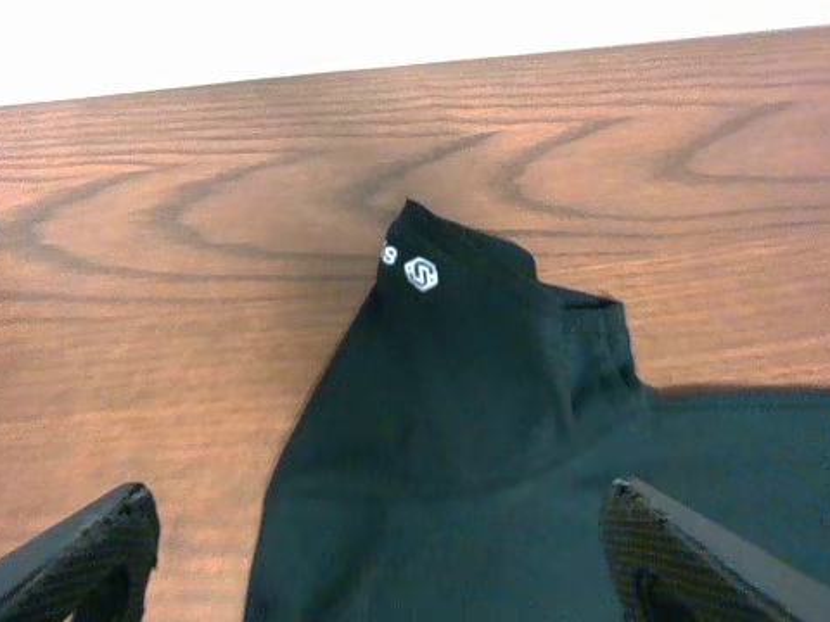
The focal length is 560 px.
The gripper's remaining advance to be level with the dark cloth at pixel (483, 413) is 16.3 cm.
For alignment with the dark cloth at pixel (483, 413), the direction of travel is right.
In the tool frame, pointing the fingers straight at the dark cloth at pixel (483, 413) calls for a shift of 5.2 cm right and 10.0 cm down.
